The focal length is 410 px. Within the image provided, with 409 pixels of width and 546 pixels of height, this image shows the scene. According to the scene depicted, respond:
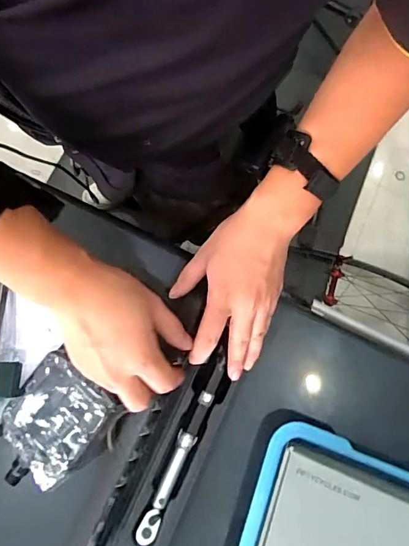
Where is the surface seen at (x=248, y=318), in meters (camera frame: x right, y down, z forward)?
(0.043, 0.037, 0.403)

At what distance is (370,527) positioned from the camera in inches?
15.48

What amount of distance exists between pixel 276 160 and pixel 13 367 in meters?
0.322

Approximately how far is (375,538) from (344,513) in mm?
29

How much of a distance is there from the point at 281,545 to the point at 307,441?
0.273 feet

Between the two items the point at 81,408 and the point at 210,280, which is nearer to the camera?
the point at 210,280

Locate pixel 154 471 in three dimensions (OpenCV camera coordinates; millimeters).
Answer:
(-48, 188, 460)

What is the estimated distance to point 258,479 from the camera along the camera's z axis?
43.5cm

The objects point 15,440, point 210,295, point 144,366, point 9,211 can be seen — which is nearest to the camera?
point 9,211

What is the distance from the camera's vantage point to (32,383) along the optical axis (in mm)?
448

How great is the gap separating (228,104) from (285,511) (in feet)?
1.180

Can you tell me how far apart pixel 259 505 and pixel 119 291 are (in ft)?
0.795

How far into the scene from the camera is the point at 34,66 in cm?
28.9

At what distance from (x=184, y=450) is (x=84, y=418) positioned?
10.6cm

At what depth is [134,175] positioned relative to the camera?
1.532ft

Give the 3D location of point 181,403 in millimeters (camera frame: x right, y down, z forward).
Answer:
(-22, 127, 462)

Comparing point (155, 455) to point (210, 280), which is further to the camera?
point (155, 455)

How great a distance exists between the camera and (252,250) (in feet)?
1.267

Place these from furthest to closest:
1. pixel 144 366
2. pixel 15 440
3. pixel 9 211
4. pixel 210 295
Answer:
pixel 15 440 > pixel 210 295 > pixel 144 366 > pixel 9 211

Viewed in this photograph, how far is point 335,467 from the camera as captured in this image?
16.07 inches

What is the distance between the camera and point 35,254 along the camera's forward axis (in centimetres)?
32.2

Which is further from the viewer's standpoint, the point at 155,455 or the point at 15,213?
the point at 155,455

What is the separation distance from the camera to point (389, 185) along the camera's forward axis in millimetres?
1356
